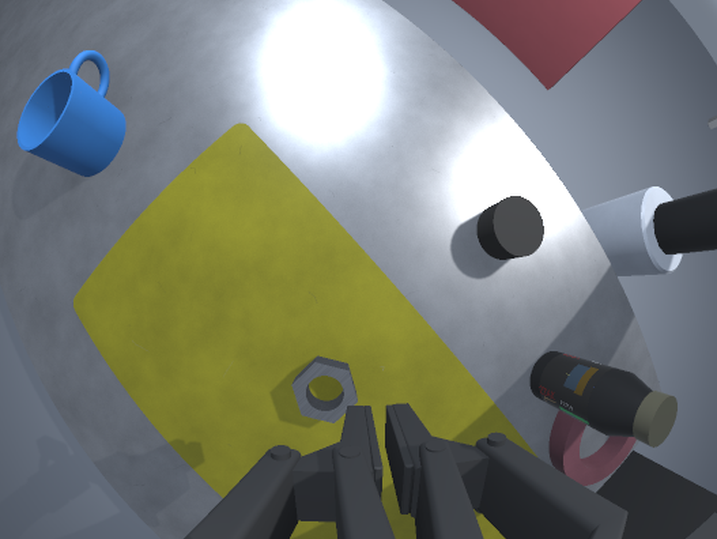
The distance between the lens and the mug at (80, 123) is 16 centimetres.
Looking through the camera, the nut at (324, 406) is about 21 centimetres away.
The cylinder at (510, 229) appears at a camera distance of 20 centimetres.
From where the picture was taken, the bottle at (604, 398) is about 14 centimetres away.
